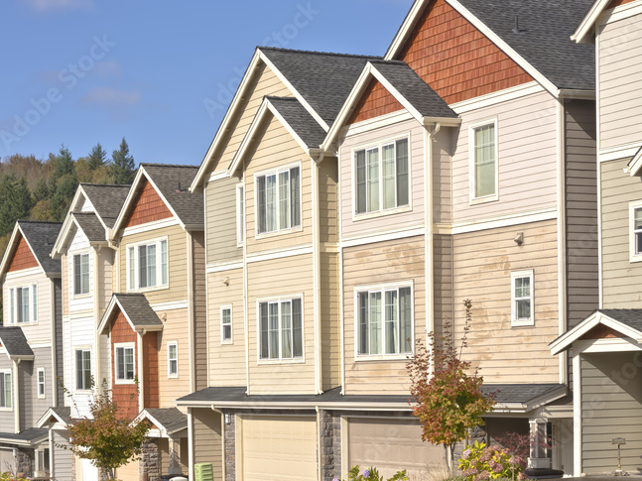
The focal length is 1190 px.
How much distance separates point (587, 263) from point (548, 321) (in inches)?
61.6

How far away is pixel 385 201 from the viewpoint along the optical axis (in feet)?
101

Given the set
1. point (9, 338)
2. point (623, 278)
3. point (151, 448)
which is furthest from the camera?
point (9, 338)

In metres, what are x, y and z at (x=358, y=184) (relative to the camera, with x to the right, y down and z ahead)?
(1.00, -1.48, 31.83)

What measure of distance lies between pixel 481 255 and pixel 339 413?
21.2 feet

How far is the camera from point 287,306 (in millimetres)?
34878

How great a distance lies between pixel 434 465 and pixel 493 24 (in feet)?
34.6

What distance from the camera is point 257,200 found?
36.2 m

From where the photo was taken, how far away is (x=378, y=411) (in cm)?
3031

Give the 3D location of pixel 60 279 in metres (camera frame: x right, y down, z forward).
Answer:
(-11.37, 1.69, 51.99)

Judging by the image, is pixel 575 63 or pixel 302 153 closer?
pixel 575 63

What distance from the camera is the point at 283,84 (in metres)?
36.2

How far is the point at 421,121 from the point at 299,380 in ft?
30.0

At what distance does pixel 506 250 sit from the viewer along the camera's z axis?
1092 inches

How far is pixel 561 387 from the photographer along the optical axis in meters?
25.7

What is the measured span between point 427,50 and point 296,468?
40.4 ft

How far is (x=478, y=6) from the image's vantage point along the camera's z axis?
95.8 ft

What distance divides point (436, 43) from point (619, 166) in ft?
23.3

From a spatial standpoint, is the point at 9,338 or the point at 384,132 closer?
the point at 384,132

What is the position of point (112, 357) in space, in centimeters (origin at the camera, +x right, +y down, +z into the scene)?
(-787, 442, 4501)

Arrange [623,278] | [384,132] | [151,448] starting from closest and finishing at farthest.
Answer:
1. [623,278]
2. [384,132]
3. [151,448]

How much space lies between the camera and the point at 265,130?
3583 cm

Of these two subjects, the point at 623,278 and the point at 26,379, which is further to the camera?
the point at 26,379
